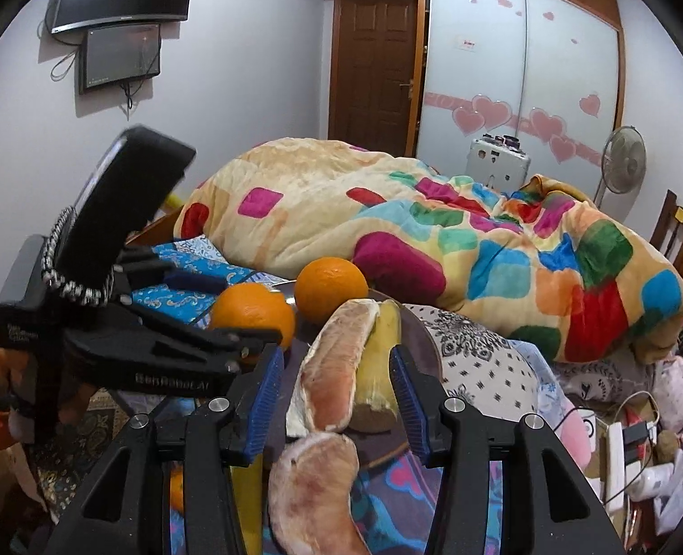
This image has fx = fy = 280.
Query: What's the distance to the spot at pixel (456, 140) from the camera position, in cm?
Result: 164.5 cm
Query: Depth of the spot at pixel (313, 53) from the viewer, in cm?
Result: 193.9 cm
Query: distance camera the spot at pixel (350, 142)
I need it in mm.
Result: 2521 mm
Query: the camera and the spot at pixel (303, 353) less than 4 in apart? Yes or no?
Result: No
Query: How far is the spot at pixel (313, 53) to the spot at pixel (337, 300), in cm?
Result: 271.2 cm
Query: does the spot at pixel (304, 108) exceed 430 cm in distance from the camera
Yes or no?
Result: No
